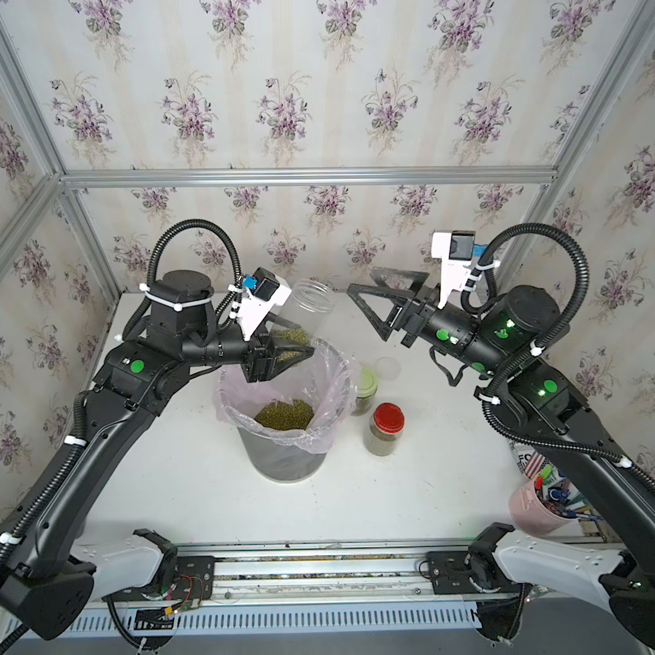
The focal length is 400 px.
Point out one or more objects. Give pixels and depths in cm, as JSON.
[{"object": "red lid bean jar", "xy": [387, 421], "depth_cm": 82.3}, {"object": "green lid bean jar", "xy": [368, 386], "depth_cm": 89.5}, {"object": "pink pen cup", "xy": [525, 510], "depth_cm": 76.0}, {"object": "green mung beans pile", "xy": [292, 414], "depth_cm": 92.5}]
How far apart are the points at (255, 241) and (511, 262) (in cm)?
75.1
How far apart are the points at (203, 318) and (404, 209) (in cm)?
78.1
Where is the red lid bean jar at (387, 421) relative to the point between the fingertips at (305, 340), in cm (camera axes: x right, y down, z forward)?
17.3, 17.3, 22.2
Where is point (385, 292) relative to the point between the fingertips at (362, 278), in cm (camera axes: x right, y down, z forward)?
1.7, 2.5, -6.5
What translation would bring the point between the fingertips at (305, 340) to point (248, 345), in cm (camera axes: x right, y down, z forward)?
-7.8, 0.6, -6.7
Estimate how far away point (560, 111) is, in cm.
88.8
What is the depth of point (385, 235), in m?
1.142
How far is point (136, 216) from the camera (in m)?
1.068
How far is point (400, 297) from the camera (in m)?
0.461
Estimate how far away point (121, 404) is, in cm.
42.6
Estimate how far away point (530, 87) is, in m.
0.860
